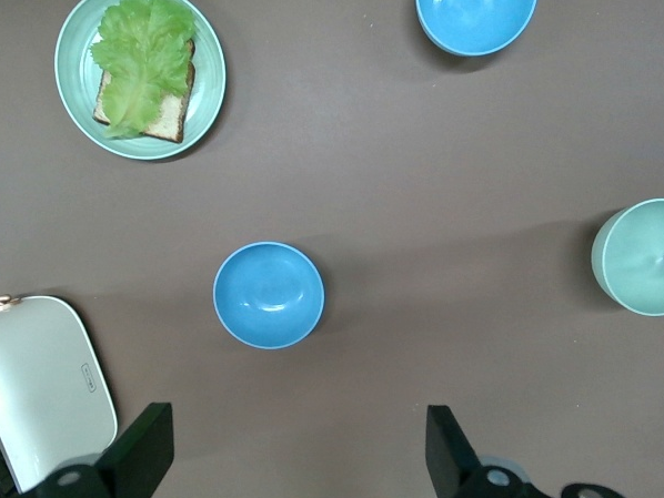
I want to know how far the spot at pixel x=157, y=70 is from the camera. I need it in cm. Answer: Around 49.3 cm
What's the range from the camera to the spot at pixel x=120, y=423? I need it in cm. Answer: Around 60.1 cm
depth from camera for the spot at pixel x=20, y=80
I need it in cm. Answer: Around 52.4 cm
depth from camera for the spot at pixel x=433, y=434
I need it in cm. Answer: Around 13.8 cm
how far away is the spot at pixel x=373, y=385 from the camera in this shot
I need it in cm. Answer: Around 59.9 cm
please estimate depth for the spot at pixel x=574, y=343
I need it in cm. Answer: Around 59.5 cm
